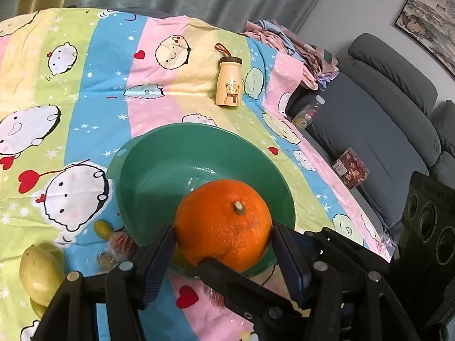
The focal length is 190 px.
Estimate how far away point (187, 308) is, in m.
0.17
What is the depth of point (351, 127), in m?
0.64
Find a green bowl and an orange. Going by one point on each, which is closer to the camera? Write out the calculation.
Green bowl: pixel (163, 164), depth ≈ 26.3 cm
Orange: pixel (223, 220), depth ≈ 10.4 cm
Depths: 10.4 < 26.3
Closer to the camera: orange
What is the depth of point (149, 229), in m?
0.21
